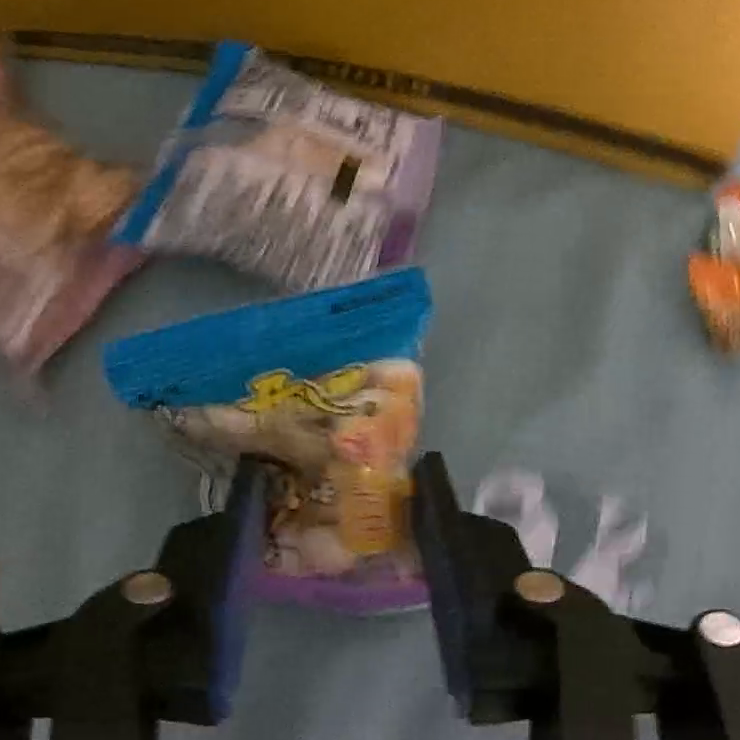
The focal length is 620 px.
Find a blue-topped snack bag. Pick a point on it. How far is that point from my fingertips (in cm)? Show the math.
Where the fingertips would meet: at (349, 486), depth ≈ 12.9 cm
Blue-topped snack bag: at (304, 382), depth ≈ 11.6 cm
Forward = object depth − fingertip depth = 11.6 − 12.9 = -1.3 cm
Right of the fingertips ≈ -0.9 cm
Down from the fingertips ≈ -2.4 cm
Total distance = √(forward² + right² + down²) = √((-1.3)² + (-0.9)² + (-2.4)²) = 2.9 cm
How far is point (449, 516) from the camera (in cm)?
9.7
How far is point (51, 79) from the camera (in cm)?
20.9
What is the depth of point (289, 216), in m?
0.152
